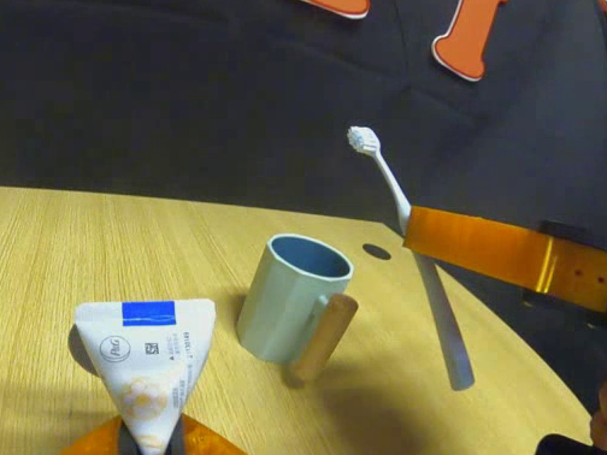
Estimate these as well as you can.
the depth at the spot at pixel 127,283?
14.7 in
Give me the depth of the spot at pixel 168,29.
16.3 in
Estimate the real-world distance between the spot at pixel 464,308 and the spot at pixel 127,283.
22.6 in
Which is nearest the camera out of the spot at pixel 207,24 and the spot at pixel 188,108?
The spot at pixel 207,24
